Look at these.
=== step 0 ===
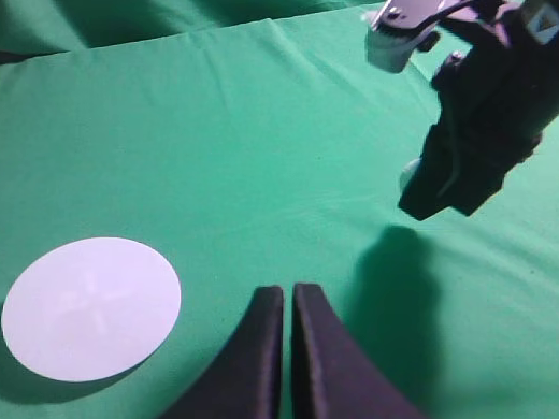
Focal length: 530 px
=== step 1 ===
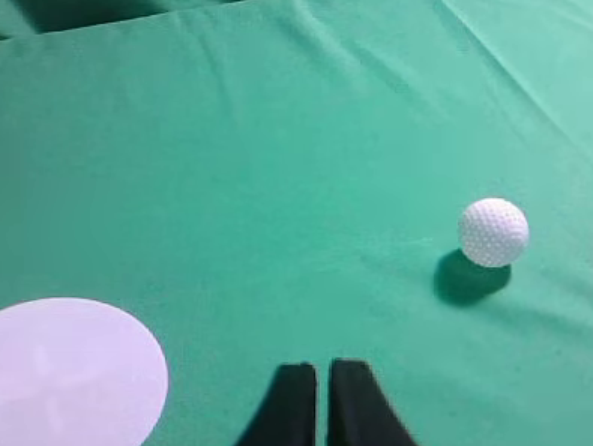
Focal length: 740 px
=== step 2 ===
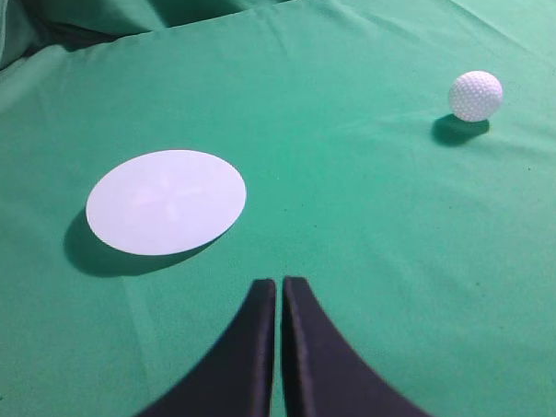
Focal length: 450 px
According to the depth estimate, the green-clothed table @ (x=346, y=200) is 32.6 cm from the camera.
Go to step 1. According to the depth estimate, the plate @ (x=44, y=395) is 37.4 cm from the camera.
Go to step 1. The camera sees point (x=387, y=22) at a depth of 65.8 cm.
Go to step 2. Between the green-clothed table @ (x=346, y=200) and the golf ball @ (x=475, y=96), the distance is 13.1 cm.
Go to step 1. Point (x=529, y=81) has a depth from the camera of 57.3 cm.
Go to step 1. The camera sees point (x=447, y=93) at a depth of 56.8 cm.
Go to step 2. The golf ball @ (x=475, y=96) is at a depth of 34.8 cm.
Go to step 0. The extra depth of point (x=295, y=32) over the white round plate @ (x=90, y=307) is 29.8 cm.
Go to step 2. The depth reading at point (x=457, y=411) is 21.1 cm.
